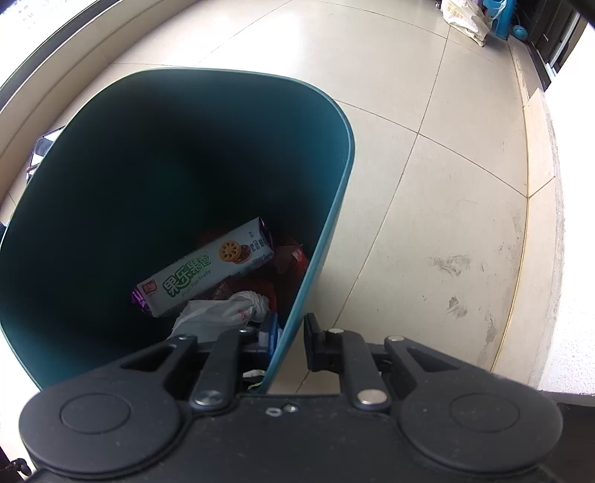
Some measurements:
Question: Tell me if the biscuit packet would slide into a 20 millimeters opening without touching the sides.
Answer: no

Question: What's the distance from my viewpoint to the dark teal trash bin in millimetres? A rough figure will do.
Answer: I'd say 207 millimeters.

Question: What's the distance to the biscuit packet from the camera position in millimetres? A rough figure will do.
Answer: I'd estimate 306 millimeters.

